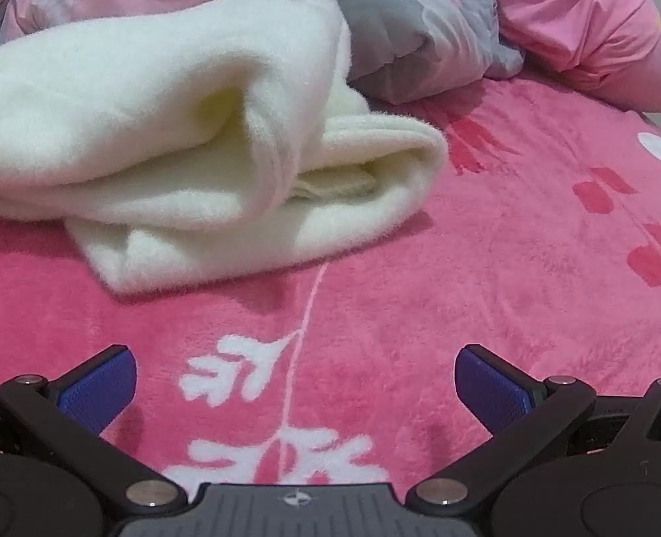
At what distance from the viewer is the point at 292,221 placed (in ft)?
0.786

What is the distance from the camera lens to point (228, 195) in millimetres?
202

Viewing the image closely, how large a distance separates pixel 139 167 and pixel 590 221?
1.032 feet

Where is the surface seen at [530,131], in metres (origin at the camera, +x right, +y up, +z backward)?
(0.197, 0.130, -0.443)

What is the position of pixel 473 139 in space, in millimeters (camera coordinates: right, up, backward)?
(126, 110, -409)

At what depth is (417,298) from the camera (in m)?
0.240

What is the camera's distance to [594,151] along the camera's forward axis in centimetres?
45.1

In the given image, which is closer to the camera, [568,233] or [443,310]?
[443,310]

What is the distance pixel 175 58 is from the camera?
18.0cm

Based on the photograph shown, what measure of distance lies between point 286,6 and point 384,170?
105mm

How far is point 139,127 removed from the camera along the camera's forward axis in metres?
0.188

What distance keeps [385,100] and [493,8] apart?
0.240 m

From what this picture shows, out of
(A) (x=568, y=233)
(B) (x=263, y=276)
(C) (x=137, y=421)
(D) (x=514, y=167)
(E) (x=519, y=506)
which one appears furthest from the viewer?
(D) (x=514, y=167)

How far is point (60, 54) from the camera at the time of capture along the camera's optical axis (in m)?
0.219

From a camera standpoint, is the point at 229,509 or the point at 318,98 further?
the point at 318,98

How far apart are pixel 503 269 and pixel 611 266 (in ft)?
0.313

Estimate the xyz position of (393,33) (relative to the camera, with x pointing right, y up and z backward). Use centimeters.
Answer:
(4.8, 17.1, -33.4)

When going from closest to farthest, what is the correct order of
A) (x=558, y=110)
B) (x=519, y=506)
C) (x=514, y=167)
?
(x=519, y=506) → (x=514, y=167) → (x=558, y=110)

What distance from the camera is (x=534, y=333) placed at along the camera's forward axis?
233mm

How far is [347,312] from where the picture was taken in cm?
22.4

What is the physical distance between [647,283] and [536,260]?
0.307 ft

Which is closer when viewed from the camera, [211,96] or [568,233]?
[211,96]

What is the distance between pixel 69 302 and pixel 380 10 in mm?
285
